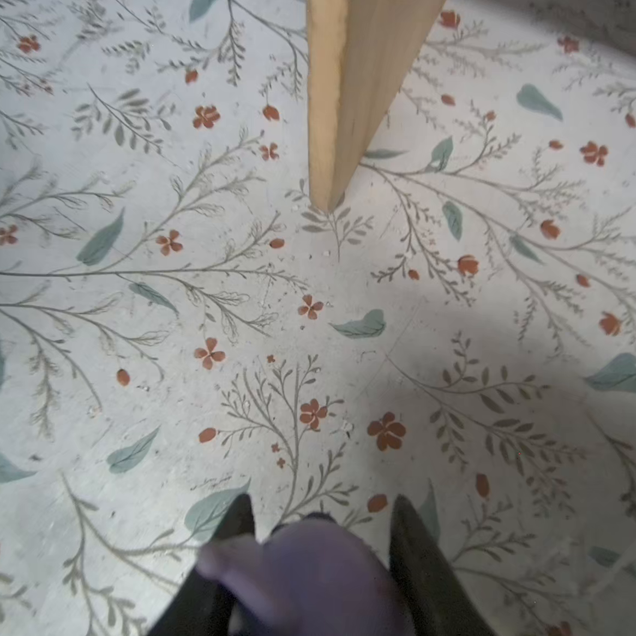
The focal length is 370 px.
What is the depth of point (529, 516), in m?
0.165
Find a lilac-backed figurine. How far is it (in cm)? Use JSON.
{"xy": [311, 597], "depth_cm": 6.7}
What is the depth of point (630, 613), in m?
0.156
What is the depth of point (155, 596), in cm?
15.3
